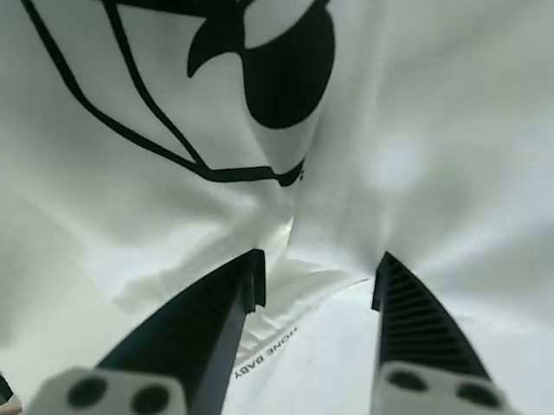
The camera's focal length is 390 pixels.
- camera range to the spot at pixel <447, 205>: 5.1 inches
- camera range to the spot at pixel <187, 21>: 4.5 inches
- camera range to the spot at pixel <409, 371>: 3.1 inches
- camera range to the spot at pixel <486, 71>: 4.4 inches
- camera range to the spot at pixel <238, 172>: 5.5 inches
